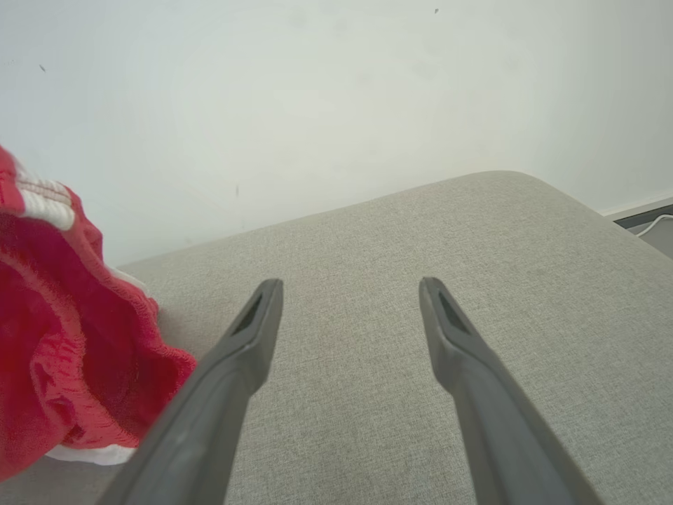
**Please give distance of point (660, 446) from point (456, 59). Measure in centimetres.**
55.2

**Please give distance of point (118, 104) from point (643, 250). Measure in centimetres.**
68.1

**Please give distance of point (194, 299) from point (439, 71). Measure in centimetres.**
49.4

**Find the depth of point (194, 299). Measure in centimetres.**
35.9

